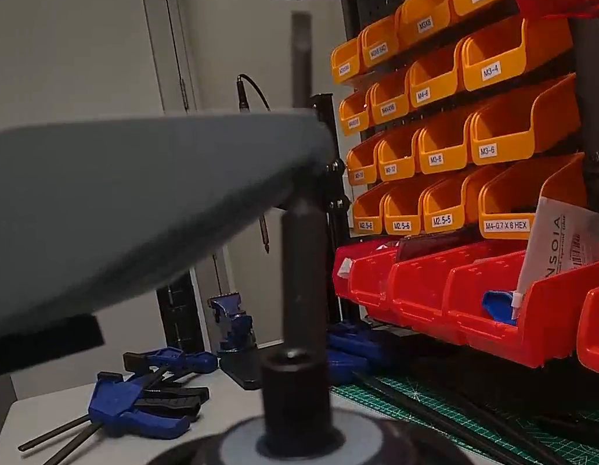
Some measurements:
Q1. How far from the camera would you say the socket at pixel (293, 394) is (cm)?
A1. approximately 8.5 cm

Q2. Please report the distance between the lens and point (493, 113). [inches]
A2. approximately 23.7 in

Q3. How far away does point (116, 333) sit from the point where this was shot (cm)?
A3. approximately 234.1 cm

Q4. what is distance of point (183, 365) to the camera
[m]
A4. approximately 0.802 m

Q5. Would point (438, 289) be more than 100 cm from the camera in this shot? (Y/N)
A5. N

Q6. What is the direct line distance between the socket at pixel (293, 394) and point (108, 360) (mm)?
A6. approximately 2429 mm

